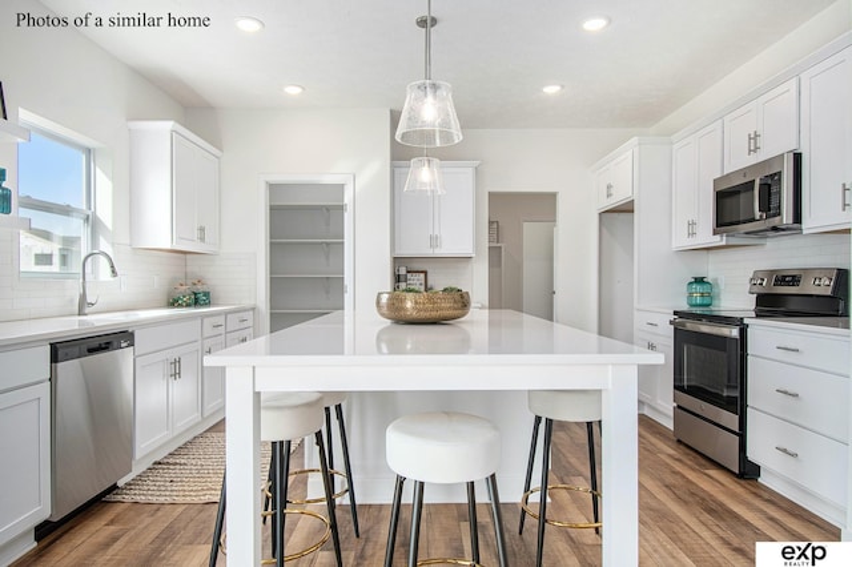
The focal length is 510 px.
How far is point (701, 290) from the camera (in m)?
4.09
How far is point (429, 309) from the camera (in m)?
2.09
